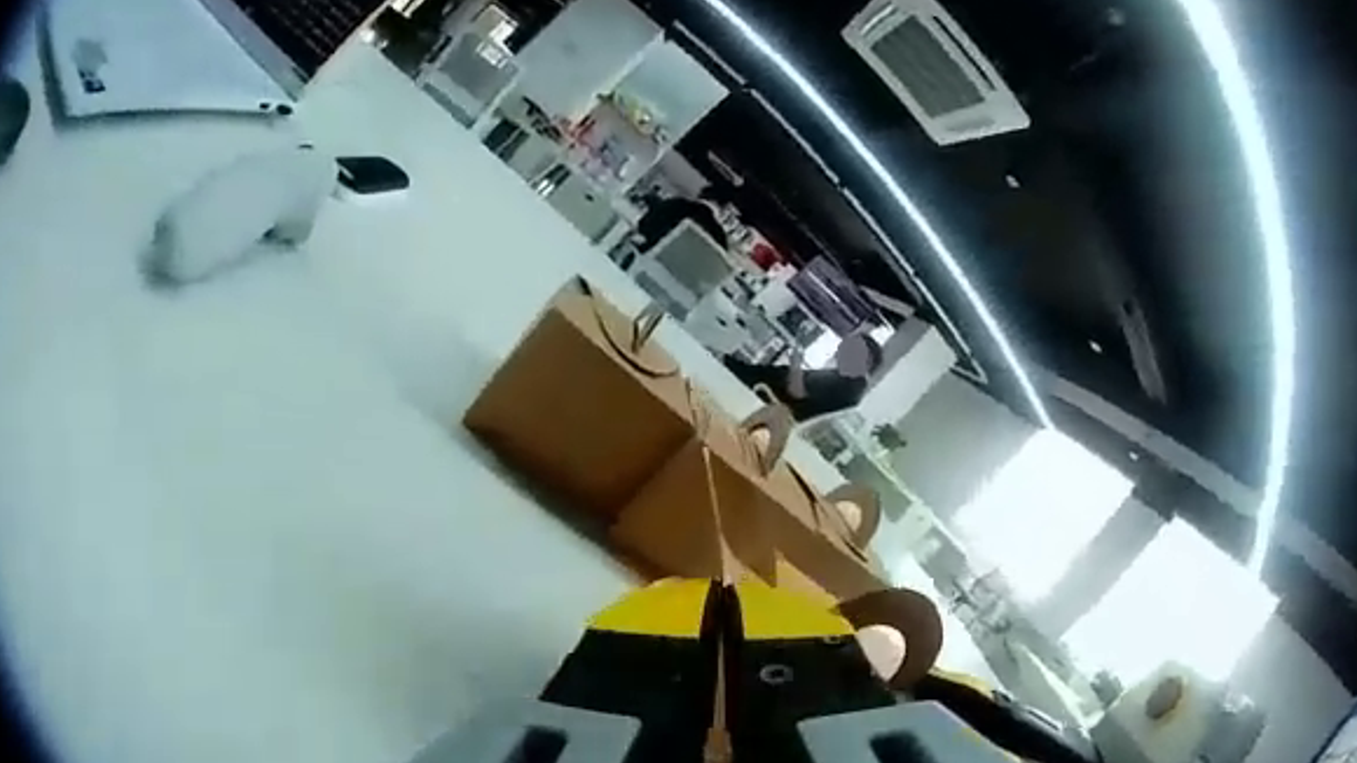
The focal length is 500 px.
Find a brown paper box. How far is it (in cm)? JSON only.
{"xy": [586, 408], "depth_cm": 24.2}
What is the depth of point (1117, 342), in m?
2.643
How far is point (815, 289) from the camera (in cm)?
333.7
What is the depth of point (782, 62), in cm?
325.8
